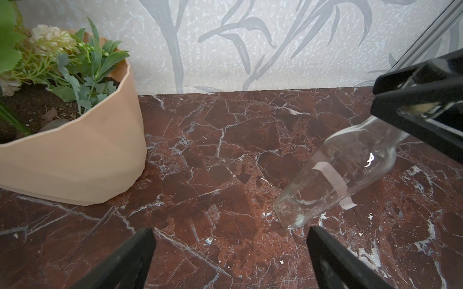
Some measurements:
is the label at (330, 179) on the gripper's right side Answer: Yes
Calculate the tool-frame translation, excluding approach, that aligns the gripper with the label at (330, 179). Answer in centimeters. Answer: Right 10.6 cm, then down 2.1 cm
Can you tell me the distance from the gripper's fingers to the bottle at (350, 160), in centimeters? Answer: 13.1 cm
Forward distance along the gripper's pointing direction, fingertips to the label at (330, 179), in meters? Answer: 0.075 m
